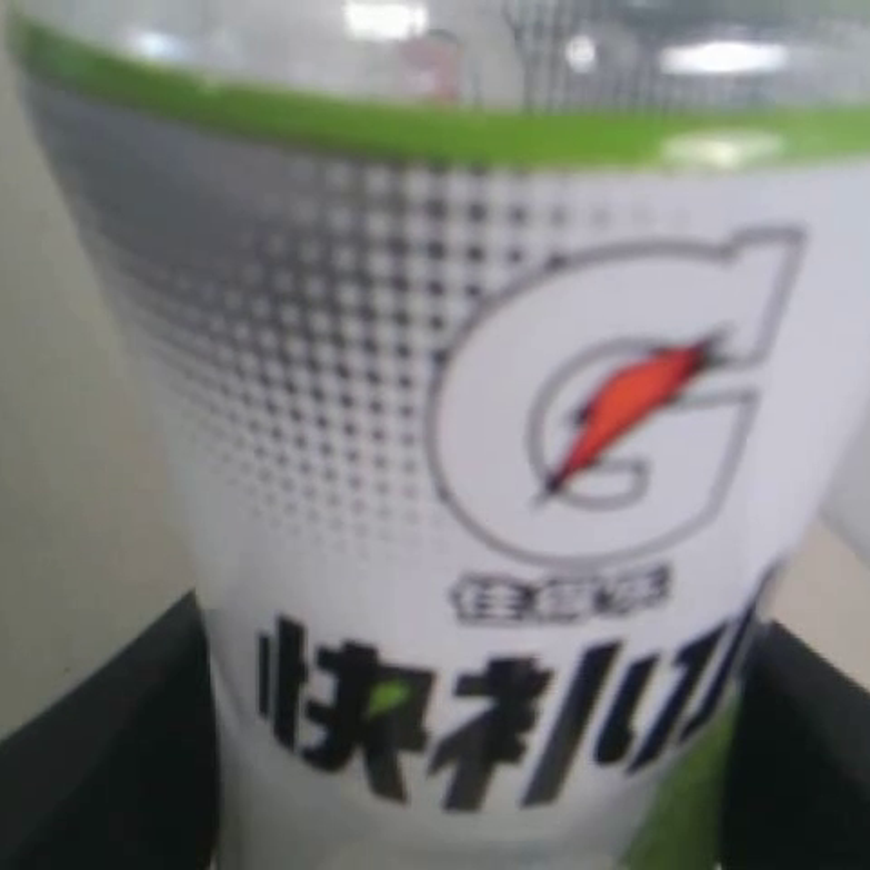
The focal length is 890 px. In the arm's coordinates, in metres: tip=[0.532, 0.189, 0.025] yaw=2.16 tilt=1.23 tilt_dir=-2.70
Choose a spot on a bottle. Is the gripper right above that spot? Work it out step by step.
Bottle: pixel (519, 303)
Spot straight below the gripper: (304, 845)
Offset right in the picture ≈ -0.029 m, ignoring height (the point only appears right of the landing spot because of the viewpoint)
Offset up in the picture ≈ -0.022 m, ignoring height (the point only appears above the landing spot because of the viewpoint)
Picture right, in the arm's axes = (cos(yaw), sin(yaw)) = (cos(2.16), sin(2.16)) = (-0.556, 0.831)
Picture up, in the arm's axes = (-sin(yaw), cos(yaw)) = (-0.831, -0.556)
Move = offset right × picture right + offset up × picture up = -0.029 × (-0.556, 0.831) + (-0.022) × (-0.831, -0.556) = (0.034, -0.012) m
Target = tip + move = (0.532, 0.189) + (0.034, -0.012) = (0.566, 0.177) m
Length of the move = √(0.034² + (-0.012)²) = 0.036 m
Lined up (within 0.02 m)? 0.036 ≥ 0.02, so no
